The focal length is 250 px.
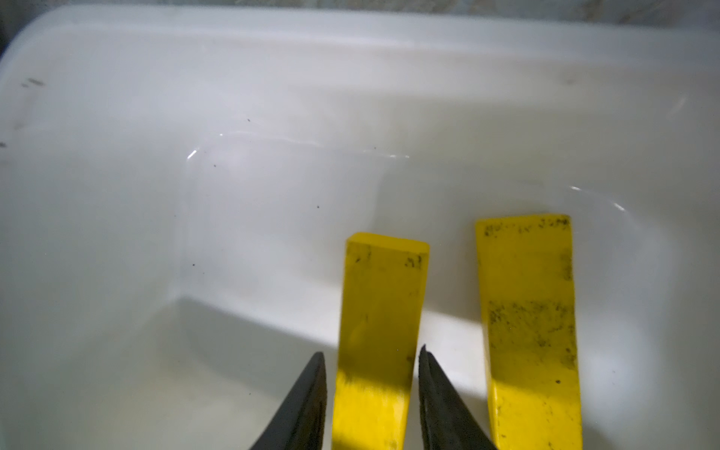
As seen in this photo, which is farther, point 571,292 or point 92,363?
point 92,363

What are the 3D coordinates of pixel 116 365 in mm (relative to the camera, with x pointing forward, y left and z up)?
(123, 122, -65)

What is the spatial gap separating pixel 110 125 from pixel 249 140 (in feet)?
0.17

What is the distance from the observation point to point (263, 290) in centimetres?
13.6

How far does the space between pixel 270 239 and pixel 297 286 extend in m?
0.03

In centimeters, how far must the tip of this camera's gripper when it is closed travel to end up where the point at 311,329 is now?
4.7

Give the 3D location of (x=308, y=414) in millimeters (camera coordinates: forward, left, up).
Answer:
(71, 16, -51)

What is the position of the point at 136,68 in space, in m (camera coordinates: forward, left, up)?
(0.089, 0.081, 0.051)

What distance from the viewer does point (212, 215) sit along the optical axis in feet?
0.45

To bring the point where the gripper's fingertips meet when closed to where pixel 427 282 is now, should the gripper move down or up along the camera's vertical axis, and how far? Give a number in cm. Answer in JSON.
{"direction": "up", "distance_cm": 2.5}

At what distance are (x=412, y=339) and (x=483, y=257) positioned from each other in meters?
0.04

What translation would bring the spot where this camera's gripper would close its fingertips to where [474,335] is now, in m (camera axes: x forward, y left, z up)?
(0.019, -0.048, 0.003)

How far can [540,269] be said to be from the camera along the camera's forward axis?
0.299 feet

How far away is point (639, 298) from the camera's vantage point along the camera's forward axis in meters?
0.09

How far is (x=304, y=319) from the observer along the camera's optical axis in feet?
0.43

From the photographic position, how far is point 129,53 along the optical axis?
0.08 meters

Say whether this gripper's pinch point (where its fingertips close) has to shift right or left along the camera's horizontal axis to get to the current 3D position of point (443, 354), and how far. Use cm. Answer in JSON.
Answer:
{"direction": "right", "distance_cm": 3.5}

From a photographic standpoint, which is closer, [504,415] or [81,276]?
[504,415]

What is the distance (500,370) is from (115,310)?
0.607ft

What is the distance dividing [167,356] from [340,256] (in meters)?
0.12

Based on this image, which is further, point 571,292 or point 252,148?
point 252,148

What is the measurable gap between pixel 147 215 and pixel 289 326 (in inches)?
3.86

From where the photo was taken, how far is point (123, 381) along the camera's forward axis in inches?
4.81

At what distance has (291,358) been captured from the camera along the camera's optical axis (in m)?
0.14

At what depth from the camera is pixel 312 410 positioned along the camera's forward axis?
2.93 inches
